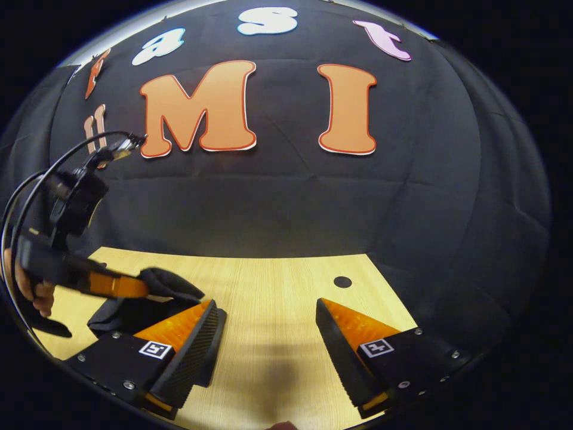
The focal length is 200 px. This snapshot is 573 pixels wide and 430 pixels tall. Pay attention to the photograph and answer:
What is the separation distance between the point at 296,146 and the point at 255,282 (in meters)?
0.442

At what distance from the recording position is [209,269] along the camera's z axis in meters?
0.566

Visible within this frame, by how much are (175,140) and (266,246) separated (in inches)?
17.08

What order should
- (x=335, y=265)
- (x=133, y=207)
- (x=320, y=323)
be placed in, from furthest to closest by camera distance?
(x=335, y=265) → (x=133, y=207) → (x=320, y=323)

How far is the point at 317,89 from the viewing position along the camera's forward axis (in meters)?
0.369

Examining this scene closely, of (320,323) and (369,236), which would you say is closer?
(320,323)

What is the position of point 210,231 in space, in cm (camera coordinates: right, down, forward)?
(-22.4, 5.5, 53.1)

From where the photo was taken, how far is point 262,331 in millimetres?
363

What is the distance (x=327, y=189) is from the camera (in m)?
0.496

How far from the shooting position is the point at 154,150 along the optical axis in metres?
0.398

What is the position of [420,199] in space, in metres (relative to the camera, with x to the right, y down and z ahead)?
(0.449, -0.062, 0.523)

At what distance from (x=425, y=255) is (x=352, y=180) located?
1.508 feet

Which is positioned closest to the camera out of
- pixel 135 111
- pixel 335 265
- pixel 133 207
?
pixel 135 111

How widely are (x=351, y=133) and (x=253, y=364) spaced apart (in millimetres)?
638

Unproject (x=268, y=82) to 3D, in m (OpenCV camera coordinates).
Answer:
(-0.030, -0.356, 0.351)

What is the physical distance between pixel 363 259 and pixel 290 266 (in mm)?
281

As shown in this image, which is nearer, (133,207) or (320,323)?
(320,323)

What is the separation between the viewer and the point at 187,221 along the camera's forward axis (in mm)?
511

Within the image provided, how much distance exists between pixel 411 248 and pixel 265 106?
28.25 inches

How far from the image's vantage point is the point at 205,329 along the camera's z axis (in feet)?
0.337

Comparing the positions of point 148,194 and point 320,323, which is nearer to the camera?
point 320,323

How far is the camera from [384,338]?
0.075 meters

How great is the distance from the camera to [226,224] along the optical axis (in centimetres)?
52.4
